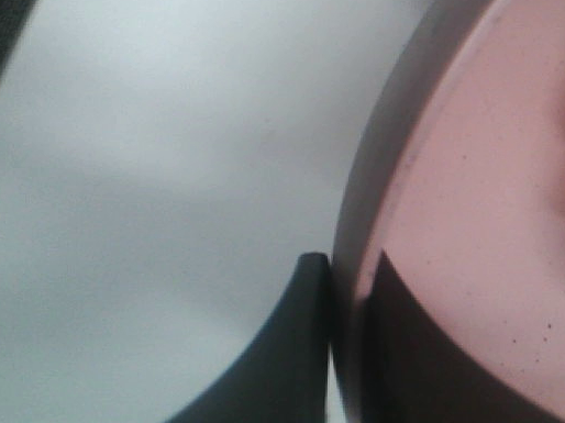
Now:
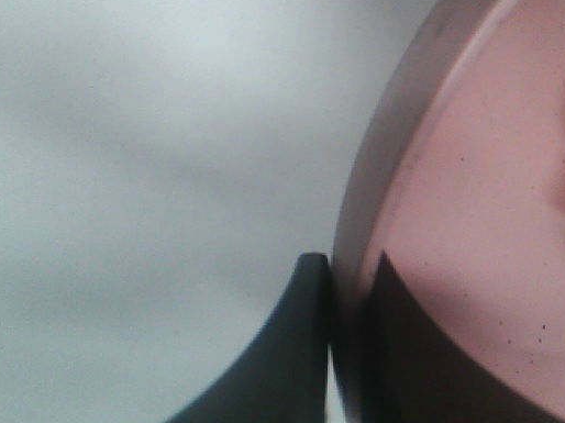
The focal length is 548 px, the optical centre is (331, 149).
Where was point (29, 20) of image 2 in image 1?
[232, 88]
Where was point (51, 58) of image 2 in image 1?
[245, 118]
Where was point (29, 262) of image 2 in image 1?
[210, 294]
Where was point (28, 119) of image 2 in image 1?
[223, 171]
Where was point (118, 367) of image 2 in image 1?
hidden
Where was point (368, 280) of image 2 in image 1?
on the gripper
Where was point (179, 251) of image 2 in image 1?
hidden
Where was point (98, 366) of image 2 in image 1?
hidden
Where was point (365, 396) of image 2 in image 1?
on the gripper
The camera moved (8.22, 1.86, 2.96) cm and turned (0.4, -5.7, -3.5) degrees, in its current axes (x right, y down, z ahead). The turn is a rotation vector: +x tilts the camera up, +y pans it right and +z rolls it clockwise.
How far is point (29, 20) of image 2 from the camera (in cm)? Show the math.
Match in image 1: (232, 88)
Lens distortion: small
With the camera's turn undone = (232, 88) rotated by (-0.4, 5.7, 3.5) degrees = (291, 88)
Shift in x = 291 - 29 = 262 px
Pixels from centre = 291 - 331 = -40 px
Depth = (focal length · move right - pixels from centre · move ahead) / shift = (548 · 8.22 - (-40) · 2.96) / 262 = (4504.56 - (-118.4)) / 262 = 4622.96 / 262 = 17.6 cm
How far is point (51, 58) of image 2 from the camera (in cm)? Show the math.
Match in image 1: (245, 118)
Lens distortion: small
With the camera's turn undone = (245, 118) rotated by (-0.4, 5.7, 3.5) degrees = (302, 119)
Shift in x = 302 - 51 = 251 px
Pixels from centre = 302 - 331 = -29 px
Depth = (focal length · move right - pixels from centre · move ahead) / shift = (548 · 8.22 - (-29) · 2.96) / 251 = (4504.56 - (-85.84)) / 251 = 4590.4 / 251 = 18.3 cm
